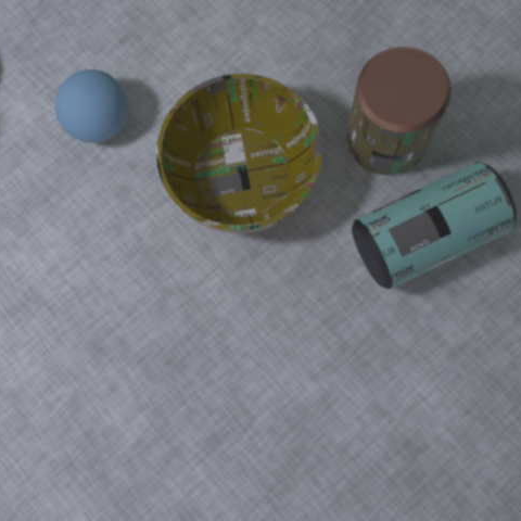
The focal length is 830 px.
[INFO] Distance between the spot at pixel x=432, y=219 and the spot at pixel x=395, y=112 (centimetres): 9.3 cm
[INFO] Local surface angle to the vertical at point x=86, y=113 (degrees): 55°
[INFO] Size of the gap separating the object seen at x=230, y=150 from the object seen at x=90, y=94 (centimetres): 4.7 cm
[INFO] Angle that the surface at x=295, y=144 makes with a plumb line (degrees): 32°
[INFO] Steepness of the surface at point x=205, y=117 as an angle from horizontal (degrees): 61°
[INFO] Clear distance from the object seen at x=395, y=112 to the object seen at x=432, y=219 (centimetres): 2.6 cm
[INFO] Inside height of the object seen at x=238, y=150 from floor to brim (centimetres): 5.7 cm
